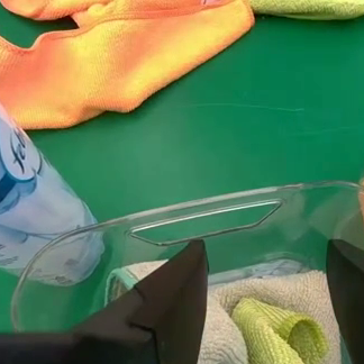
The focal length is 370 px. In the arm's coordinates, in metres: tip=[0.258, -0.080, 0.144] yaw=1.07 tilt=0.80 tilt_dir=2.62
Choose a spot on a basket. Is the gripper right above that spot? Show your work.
Basket: pixel (211, 229)
Where the gripper would land: (249, 304)
Error right in the image ~ -0.022 m
Error up in the image ~ 0.068 m
Image right, in the arm's axes = (cos(yaw), sin(yaw)) = (cos(1.07), sin(1.07)) = (0.480, 0.877)
Image up, in the arm's axes = (-sin(yaw), cos(yaw)) = (-0.877, 0.480)
Move = error right * image right + error up * image up = -0.022 * (0.480, 0.877) + 0.068 * (-0.877, 0.480) = (-0.070, 0.013) m
Target = tip + move = (0.258, -0.080) + (-0.070, 0.013) = (0.188, -0.067) m
Distance to move = sqrt((-0.070)**2 + 0.013**2) = 0.071 m
Lined up (within 0.02 m)? 0.071 >= 0.02, so no
